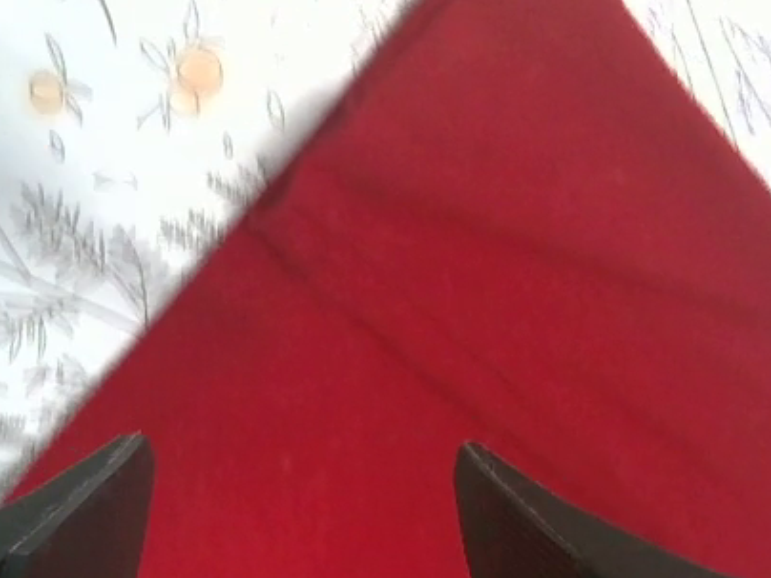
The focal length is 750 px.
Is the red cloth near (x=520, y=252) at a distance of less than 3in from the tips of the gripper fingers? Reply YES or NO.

NO

